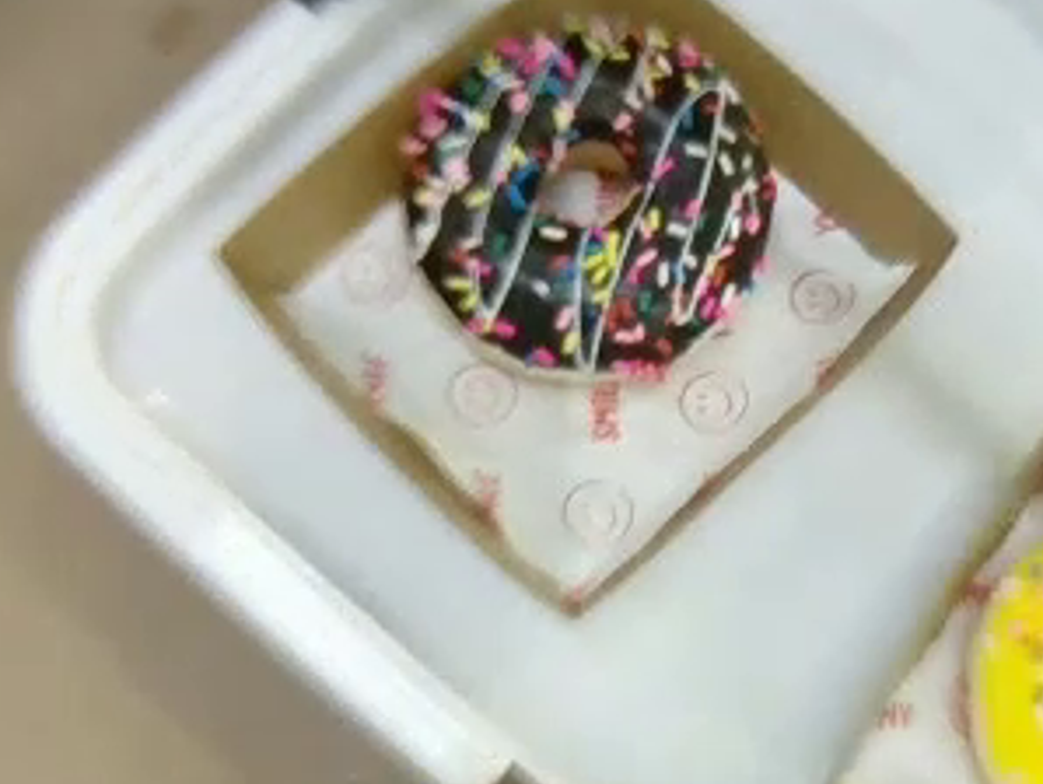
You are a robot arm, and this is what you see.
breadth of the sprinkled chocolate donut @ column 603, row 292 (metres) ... 0.090
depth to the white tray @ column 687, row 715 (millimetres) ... 313
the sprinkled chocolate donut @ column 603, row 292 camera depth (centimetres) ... 29.7
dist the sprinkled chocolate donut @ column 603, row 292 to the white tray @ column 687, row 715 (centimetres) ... 10.6
